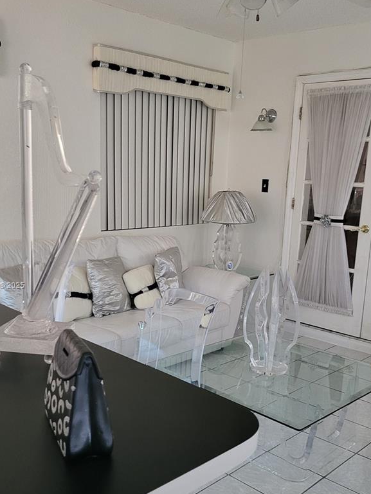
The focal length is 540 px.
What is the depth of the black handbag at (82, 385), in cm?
106.2
